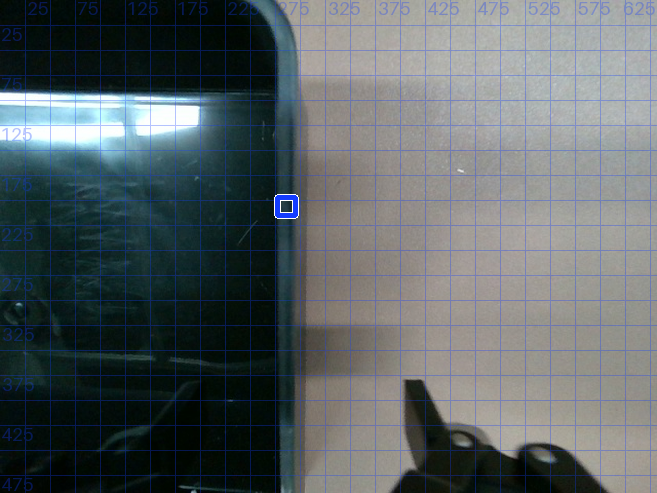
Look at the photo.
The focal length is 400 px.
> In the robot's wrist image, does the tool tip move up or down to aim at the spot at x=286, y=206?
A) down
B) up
B)
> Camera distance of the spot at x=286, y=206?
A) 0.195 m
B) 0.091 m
B)
